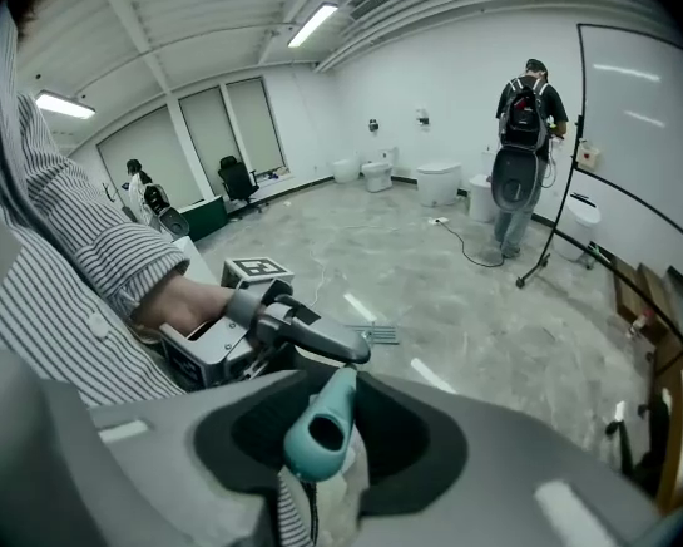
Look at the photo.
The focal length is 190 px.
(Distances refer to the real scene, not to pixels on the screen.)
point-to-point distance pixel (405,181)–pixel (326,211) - 5.8 feet
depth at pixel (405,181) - 10.8 feet
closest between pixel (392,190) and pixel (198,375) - pixel (198,375)
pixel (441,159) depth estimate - 8.3 feet
